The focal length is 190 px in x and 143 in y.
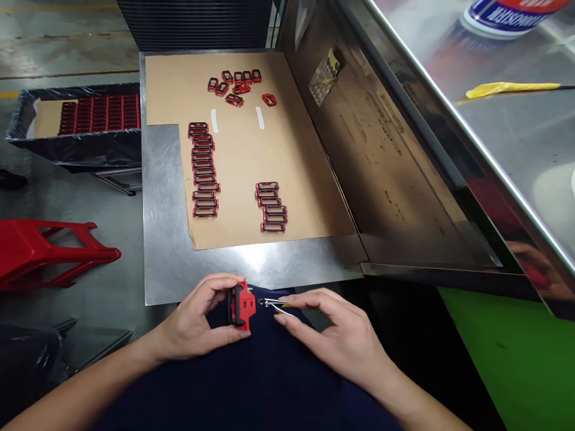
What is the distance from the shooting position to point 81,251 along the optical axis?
2.750 feet

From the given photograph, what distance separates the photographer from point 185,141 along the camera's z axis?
52.3 centimetres

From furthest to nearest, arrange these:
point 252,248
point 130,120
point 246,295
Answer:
point 130,120, point 252,248, point 246,295

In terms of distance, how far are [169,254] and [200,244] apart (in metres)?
0.09

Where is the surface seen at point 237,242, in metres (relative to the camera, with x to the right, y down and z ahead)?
(-0.134, 0.096, 0.487)

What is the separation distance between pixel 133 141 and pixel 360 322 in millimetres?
968

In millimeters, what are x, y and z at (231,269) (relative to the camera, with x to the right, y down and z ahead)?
(-144, 183, 465)

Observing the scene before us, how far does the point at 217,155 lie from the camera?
0.54m

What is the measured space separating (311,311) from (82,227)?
1.50 m

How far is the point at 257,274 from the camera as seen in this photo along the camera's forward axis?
0.48 meters

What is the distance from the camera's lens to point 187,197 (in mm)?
484

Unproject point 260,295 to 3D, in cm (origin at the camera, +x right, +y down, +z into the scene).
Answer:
(-6.3, 23.5, 42.2)

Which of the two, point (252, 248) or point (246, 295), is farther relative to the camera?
point (252, 248)

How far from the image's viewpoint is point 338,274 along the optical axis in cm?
54.1

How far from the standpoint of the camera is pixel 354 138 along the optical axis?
51.8cm

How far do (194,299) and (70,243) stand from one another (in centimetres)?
169.9

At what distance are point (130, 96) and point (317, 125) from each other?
823 millimetres

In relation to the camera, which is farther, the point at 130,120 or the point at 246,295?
the point at 130,120

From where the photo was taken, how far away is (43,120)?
0.53 m

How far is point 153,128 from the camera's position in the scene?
514 mm

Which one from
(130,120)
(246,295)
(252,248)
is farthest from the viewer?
(130,120)

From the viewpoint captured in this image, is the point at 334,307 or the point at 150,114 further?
the point at 150,114

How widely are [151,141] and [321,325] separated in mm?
713
